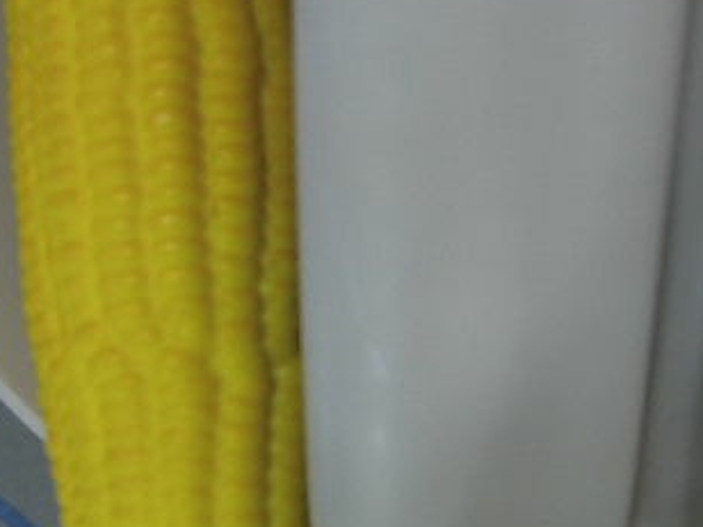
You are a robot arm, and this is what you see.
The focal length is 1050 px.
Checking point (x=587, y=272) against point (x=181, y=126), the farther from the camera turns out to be point (x=181, y=126).
